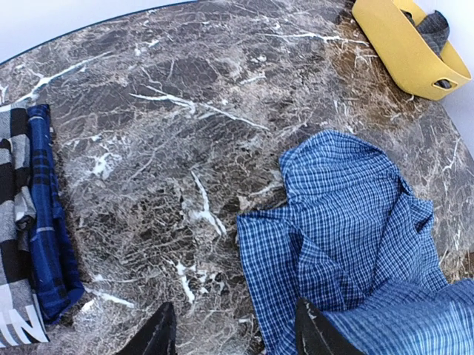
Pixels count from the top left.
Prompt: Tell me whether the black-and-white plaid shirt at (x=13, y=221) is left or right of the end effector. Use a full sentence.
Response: To bring the tool in line with the black-and-white plaid shirt at (x=13, y=221), nudge it left.

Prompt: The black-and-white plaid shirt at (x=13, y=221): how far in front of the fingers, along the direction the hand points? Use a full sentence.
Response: To be level with the black-and-white plaid shirt at (x=13, y=221), the gripper must still advance 6.8 cm.

